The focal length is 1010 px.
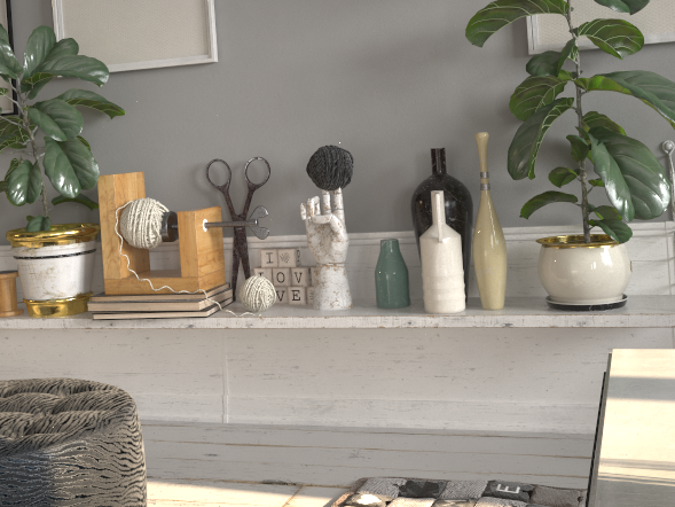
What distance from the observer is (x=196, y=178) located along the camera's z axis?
10.8ft

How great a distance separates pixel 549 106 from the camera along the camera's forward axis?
2732mm

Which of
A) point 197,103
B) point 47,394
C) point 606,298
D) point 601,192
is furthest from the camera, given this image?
point 197,103

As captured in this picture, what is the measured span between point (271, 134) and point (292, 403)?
85 centimetres

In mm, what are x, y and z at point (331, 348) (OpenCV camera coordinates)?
(-20, 293, 3225)

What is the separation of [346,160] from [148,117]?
77 cm

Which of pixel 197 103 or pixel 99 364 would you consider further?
pixel 99 364

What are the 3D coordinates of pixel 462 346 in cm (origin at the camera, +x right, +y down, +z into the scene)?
(37, 28, 311)

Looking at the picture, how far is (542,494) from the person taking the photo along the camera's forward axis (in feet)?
8.17

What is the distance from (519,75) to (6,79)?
154 cm

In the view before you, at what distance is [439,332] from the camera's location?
3121 millimetres

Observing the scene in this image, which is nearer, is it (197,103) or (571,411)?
(571,411)

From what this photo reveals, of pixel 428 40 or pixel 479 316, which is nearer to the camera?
pixel 479 316

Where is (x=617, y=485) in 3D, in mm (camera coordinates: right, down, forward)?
(285, 236, 1090)

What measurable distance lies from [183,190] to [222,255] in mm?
268

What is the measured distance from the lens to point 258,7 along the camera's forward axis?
3.16 m

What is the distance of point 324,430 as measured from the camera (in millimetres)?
3182

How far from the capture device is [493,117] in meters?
3.00

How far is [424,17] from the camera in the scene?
3014 mm

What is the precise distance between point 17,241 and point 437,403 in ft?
4.53

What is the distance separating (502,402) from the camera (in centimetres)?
309

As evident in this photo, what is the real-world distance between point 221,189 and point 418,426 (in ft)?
3.11

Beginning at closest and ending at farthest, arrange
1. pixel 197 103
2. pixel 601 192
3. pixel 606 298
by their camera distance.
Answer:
pixel 606 298, pixel 601 192, pixel 197 103
